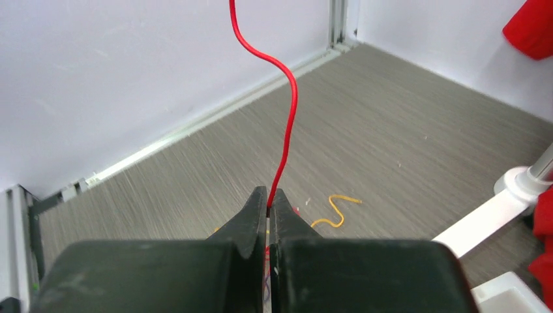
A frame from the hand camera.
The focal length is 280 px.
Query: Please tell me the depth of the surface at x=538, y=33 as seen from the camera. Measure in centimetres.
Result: Around 36 cm
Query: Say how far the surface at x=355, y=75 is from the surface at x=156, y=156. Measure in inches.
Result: Around 16 in
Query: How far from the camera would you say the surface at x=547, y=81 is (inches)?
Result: Around 16 in
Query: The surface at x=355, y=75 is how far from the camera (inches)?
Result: Around 22 in
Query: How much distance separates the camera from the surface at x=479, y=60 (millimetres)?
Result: Around 471 mm
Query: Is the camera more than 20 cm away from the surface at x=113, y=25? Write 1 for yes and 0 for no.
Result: 1
